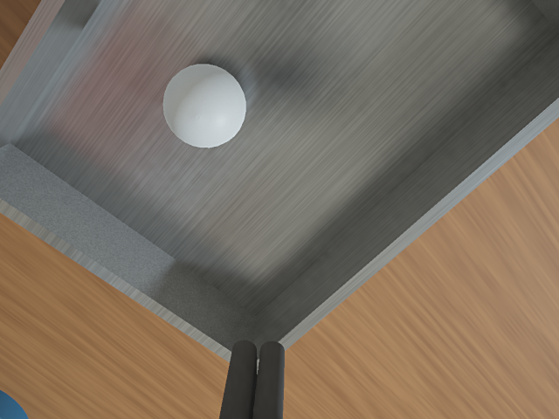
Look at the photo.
Q: is the tray @ (300,161) further away than 0.1 m from cam
Reply YES or NO.
A: YES
Q: How far are the ball @ (204,106) and pixel (262,168) from each other?
A: 0.063 m
Q: Work out how far pixel (53,130) is from the camera's viewpoint.
A: 0.259 m
Q: Depth reading at the ball @ (204,106)?
A: 0.212 m
